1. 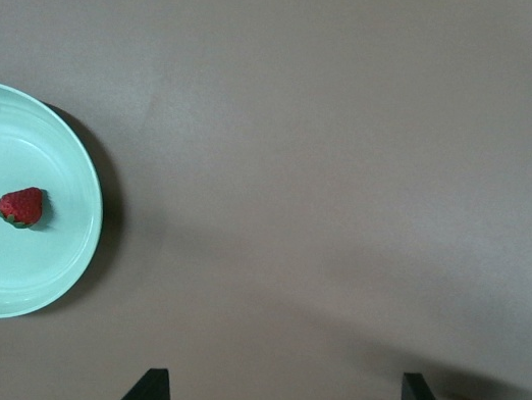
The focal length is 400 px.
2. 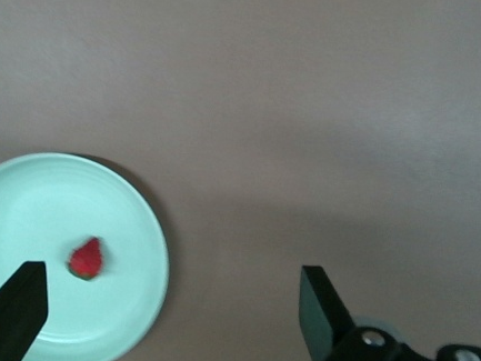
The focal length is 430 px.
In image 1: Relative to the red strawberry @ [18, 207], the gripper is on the right.
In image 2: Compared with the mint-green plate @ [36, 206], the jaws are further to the right in the image.
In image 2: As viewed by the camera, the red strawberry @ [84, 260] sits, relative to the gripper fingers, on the left.
